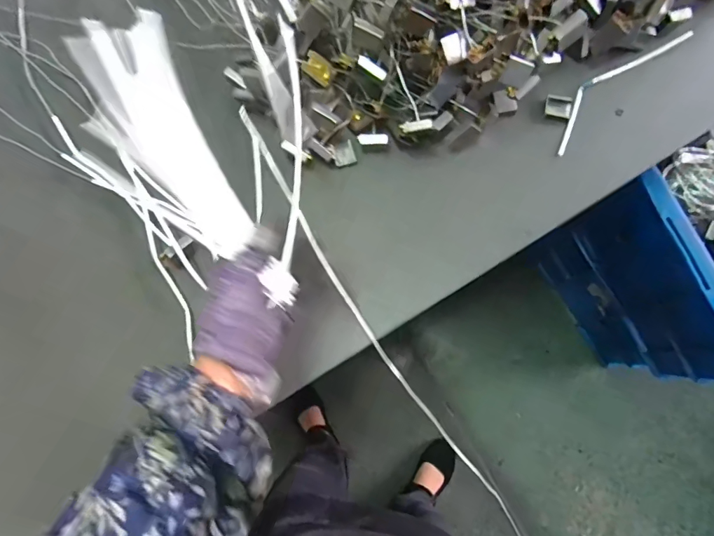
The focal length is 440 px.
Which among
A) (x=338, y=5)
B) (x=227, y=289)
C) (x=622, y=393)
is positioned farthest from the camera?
(x=622, y=393)

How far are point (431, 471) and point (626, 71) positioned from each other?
36.92 inches

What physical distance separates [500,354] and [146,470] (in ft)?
3.341

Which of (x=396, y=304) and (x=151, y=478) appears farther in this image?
(x=396, y=304)

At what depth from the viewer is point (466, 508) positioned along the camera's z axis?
108.7 centimetres

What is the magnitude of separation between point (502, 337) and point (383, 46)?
0.895m

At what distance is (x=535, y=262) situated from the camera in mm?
1070

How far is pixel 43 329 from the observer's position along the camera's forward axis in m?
0.578

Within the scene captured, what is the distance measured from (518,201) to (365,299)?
215 millimetres

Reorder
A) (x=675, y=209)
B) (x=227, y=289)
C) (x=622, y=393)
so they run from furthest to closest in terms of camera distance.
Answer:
(x=622, y=393) > (x=675, y=209) > (x=227, y=289)

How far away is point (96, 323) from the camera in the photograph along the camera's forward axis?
2.008ft

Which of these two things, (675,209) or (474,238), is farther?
(675,209)

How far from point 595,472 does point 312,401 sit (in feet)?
2.344

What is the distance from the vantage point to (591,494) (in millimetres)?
1040

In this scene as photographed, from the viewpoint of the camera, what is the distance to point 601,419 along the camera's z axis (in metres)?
1.078

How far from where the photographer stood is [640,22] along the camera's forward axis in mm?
488

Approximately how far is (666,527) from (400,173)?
109.1cm

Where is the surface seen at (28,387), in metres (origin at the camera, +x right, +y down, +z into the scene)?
(-0.395, 0.145, 0.573)

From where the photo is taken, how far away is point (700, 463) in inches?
40.14

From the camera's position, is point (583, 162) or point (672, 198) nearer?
point (583, 162)

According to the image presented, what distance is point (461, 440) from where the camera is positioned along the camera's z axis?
1.130 m

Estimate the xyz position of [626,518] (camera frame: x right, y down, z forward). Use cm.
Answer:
(65.4, 60.4, 102.5)

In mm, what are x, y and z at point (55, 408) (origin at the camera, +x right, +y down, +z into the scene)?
(-377, 177, 592)
